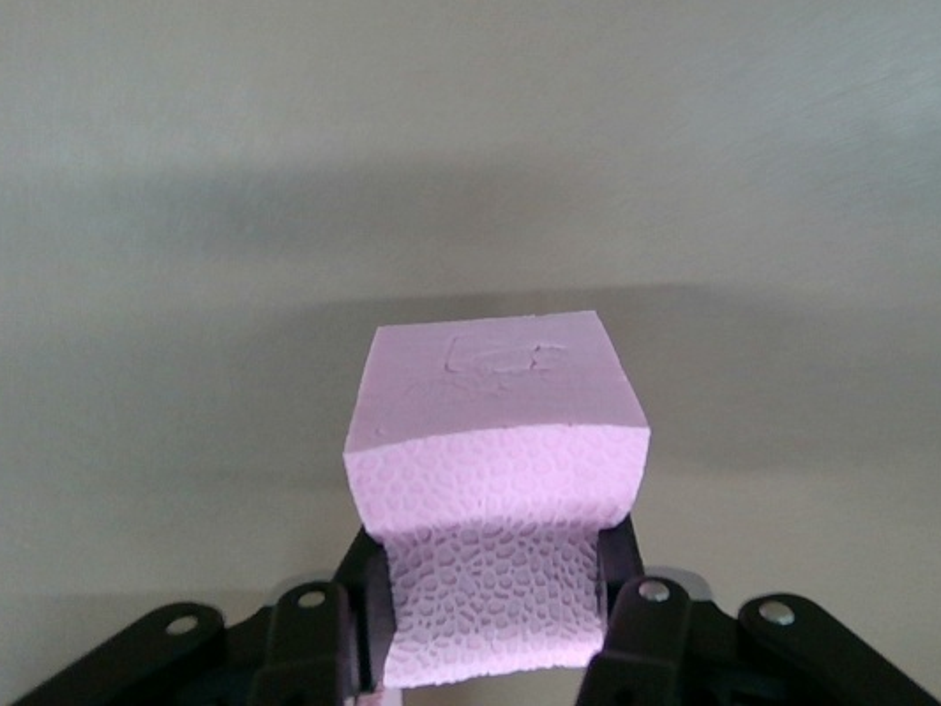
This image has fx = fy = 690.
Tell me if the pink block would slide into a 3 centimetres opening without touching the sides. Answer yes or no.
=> no
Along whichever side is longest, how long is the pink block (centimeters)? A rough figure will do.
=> 8
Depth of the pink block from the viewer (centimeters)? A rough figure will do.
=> 13
